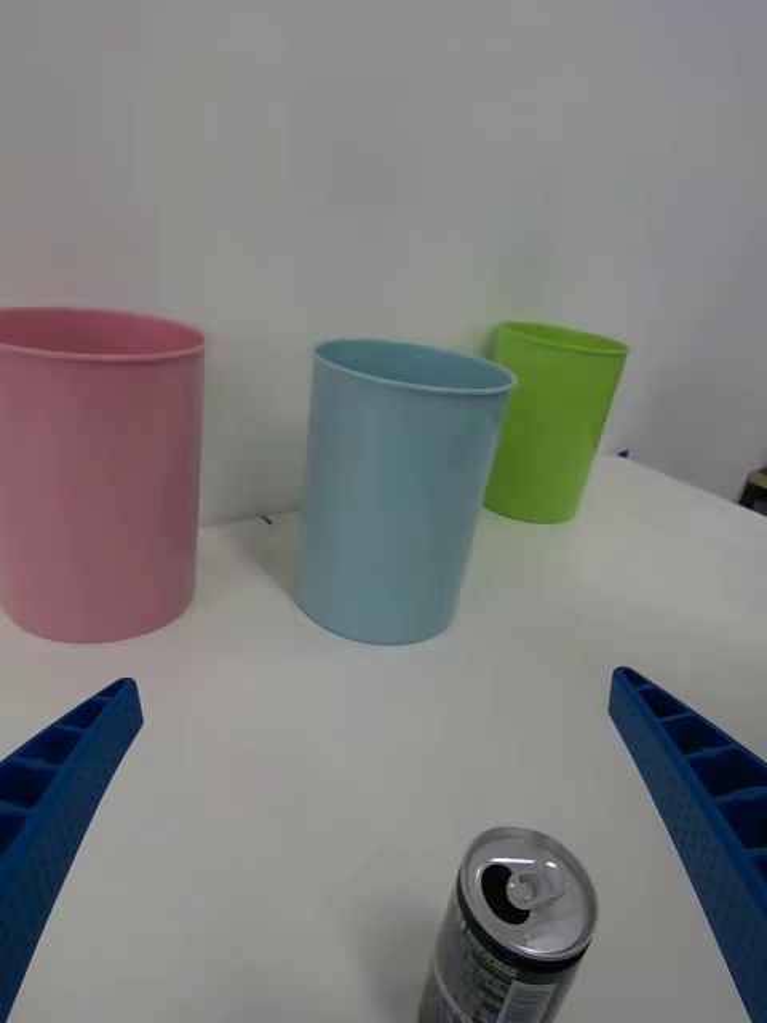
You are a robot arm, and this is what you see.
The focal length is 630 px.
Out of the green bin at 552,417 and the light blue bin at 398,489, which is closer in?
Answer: The light blue bin is closer.
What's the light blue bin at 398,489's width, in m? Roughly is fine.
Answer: Something like 0.14 m.
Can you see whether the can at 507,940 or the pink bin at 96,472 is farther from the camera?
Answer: Looks like the pink bin.
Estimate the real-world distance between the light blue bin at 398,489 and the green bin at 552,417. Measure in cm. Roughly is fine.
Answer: 35 cm or so.
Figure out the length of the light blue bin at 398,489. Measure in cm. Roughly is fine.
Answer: around 27 cm
